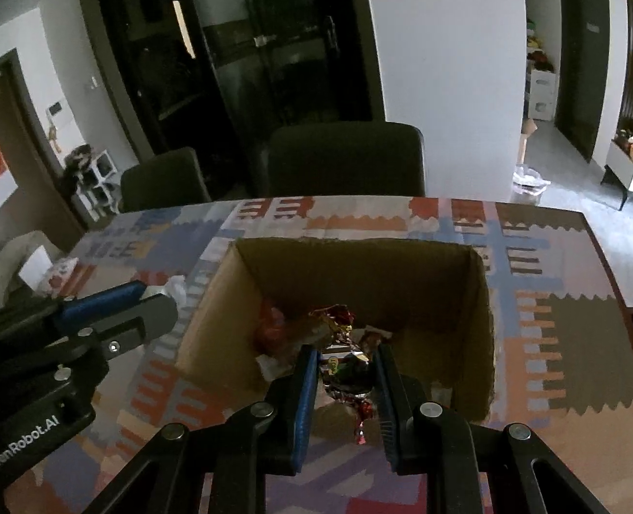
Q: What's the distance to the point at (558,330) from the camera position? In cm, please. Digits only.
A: 28.3
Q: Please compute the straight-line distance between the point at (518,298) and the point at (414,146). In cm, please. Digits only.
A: 35.4
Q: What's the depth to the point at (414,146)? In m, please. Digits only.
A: 0.540
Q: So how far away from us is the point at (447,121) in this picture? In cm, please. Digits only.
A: 108.3
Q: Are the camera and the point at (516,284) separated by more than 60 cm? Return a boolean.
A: False
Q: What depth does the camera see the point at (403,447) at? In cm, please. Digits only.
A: 6.2
